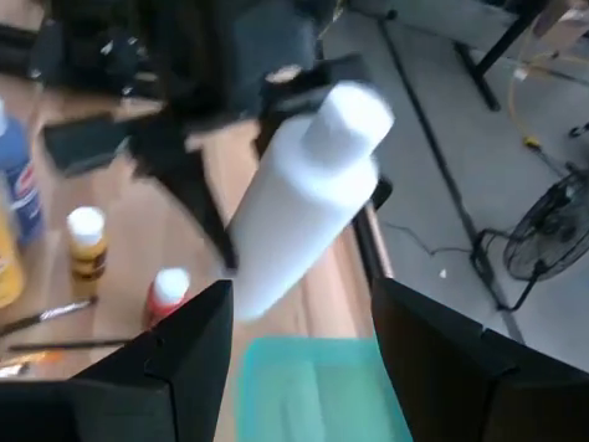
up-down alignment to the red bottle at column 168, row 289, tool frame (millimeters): down: 106
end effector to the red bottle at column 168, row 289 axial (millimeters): 186
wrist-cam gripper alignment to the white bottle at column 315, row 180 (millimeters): right: 6, up: 15
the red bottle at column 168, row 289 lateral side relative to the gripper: left
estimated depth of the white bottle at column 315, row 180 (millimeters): 161
